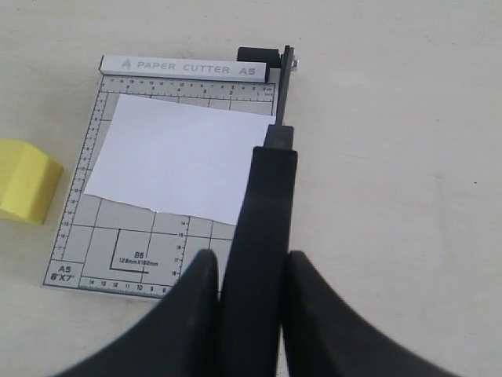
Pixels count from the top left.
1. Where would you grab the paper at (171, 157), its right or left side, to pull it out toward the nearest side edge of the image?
left
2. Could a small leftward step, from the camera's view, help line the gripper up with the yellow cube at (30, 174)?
yes
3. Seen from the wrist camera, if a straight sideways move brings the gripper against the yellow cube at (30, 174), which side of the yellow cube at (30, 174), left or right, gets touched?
right
